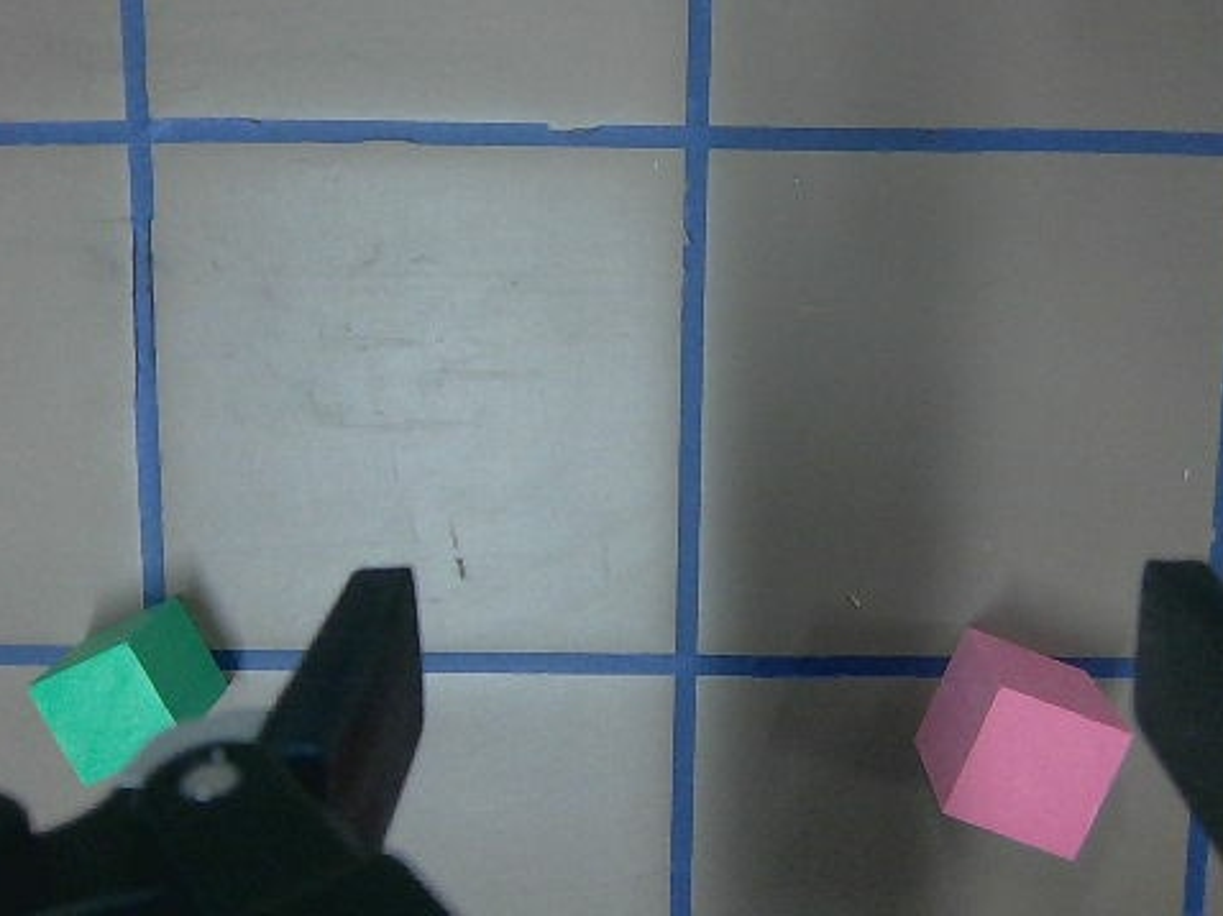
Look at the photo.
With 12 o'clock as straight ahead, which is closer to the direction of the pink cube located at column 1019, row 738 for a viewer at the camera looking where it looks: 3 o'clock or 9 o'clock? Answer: 3 o'clock
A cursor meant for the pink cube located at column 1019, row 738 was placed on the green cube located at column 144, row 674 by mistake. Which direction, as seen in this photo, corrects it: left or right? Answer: right
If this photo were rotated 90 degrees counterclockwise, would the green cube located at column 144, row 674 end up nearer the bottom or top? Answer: bottom
